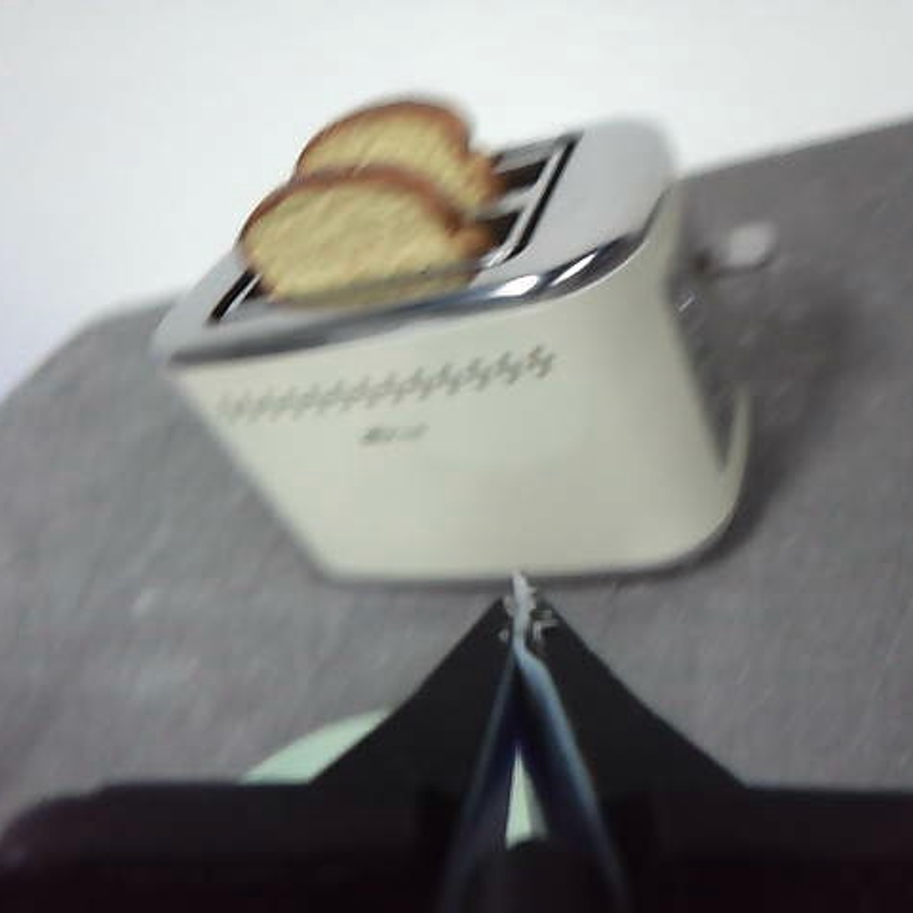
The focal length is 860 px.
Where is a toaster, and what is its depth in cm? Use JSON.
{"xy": [520, 417], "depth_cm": 35.3}
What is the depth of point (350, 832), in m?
0.054
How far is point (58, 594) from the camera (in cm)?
61.0
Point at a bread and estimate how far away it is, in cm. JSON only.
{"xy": [419, 137], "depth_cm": 39.4}
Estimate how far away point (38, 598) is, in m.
0.617
